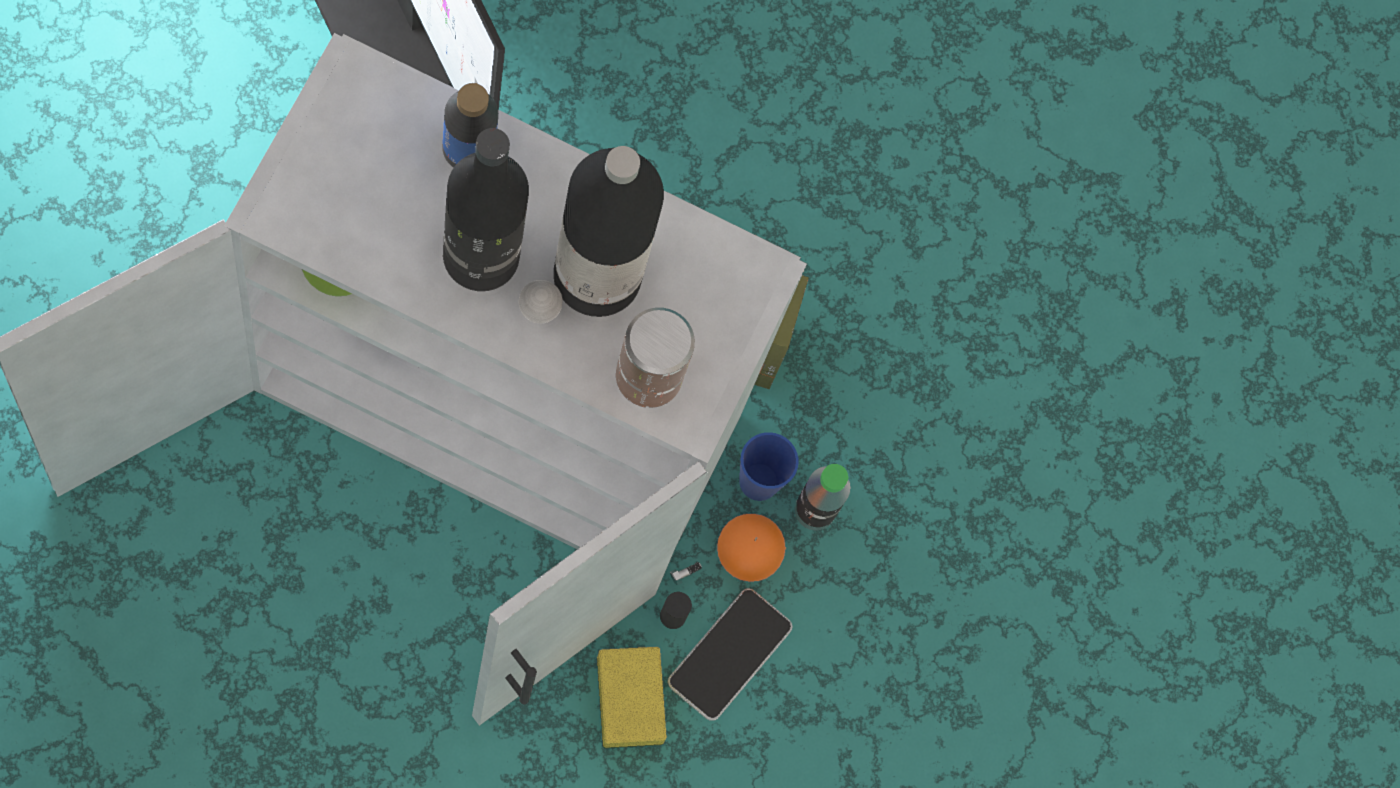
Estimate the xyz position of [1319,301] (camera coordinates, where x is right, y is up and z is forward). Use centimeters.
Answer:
(75.9, 11.3, 353.9)

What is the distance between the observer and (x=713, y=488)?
3390 mm

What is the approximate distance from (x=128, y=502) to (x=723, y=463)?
0.69 meters

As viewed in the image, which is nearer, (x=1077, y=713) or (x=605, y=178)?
(x=605, y=178)

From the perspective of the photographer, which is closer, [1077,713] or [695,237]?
[695,237]

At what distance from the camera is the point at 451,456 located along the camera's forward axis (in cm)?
334.9

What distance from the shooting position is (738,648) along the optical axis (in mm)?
3330

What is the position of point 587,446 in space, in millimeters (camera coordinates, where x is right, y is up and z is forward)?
(-115, -54, 2954)

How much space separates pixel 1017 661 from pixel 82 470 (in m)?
1.10

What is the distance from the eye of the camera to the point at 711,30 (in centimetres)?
355.5

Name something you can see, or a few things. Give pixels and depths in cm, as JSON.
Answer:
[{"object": "bolt", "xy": [684, 573], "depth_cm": 334.4}, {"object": "bottle", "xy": [607, 231], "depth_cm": 262.1}]

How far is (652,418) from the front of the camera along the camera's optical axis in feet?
9.27

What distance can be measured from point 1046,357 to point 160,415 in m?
1.05

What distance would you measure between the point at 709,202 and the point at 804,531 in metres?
0.42

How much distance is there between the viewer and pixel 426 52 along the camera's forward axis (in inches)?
137.62

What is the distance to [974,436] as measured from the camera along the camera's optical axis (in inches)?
135.52

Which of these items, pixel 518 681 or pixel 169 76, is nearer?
pixel 518 681

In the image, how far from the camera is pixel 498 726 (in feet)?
10.77
